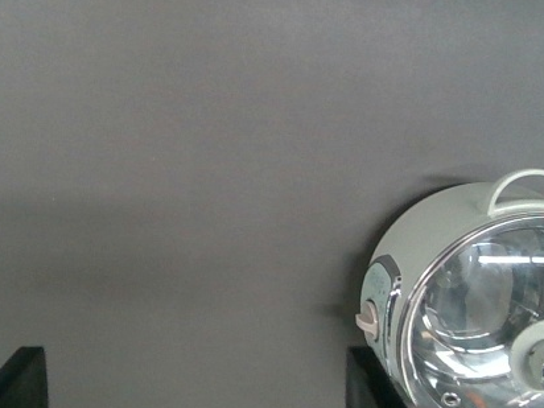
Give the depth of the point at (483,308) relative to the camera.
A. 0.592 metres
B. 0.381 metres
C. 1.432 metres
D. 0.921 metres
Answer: A
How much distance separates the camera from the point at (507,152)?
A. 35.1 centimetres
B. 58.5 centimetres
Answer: B
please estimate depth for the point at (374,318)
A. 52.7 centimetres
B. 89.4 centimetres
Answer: A
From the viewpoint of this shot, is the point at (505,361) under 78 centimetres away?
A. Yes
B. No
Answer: A
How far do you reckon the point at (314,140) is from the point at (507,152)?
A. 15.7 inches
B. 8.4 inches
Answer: B
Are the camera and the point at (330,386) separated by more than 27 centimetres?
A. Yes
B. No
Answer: A
